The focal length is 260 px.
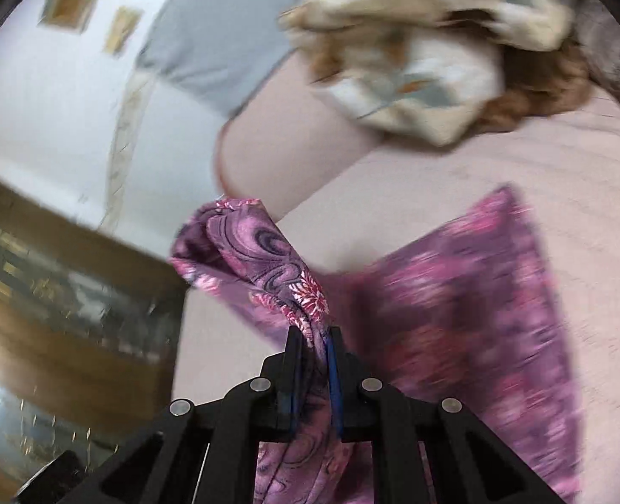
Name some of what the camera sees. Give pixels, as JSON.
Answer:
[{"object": "purple floral garment", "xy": [478, 293]}]

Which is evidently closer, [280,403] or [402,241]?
[280,403]

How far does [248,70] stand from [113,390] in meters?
1.367

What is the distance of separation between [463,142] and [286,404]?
357 millimetres

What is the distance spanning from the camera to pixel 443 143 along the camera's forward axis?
11.52 inches

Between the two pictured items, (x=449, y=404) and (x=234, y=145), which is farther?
(x=234, y=145)

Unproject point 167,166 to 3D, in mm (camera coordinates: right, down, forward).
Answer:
(-573, -351, 907)

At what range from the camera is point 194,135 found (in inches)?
31.86

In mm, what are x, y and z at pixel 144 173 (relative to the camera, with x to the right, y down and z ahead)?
(-696, -341, 912)

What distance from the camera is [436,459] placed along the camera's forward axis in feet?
0.163

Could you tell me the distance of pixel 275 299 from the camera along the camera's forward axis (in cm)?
14.0

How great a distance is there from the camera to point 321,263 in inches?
16.56

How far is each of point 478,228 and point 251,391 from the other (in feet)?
0.776

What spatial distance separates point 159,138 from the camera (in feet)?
2.624

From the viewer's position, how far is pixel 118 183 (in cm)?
91.9

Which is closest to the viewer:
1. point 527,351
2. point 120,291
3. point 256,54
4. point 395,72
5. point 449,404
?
point 449,404

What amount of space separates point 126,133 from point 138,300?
81.5 cm

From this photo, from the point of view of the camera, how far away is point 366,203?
399 mm
